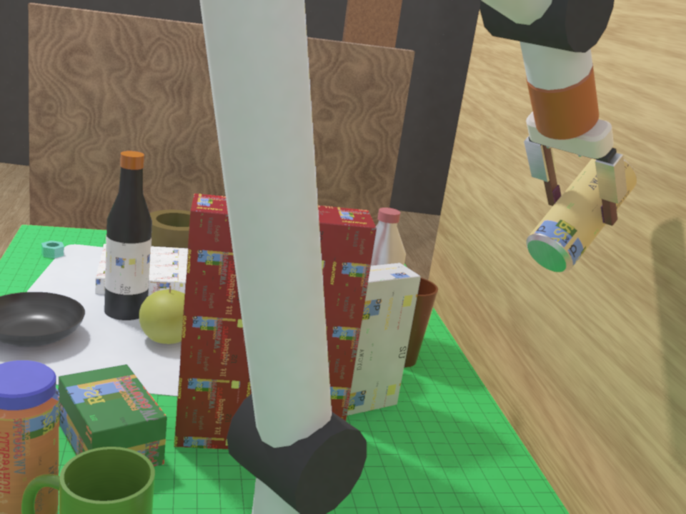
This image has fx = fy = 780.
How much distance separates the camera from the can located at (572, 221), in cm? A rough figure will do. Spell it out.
seventy-seven centimetres
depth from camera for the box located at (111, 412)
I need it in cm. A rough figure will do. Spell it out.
seventy-seven centimetres
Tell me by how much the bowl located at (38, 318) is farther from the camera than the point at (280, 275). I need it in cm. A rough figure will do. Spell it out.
fifty-six centimetres
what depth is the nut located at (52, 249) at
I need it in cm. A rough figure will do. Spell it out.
one hundred twenty-four centimetres
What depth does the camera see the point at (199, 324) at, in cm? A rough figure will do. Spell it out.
seventy-eight centimetres
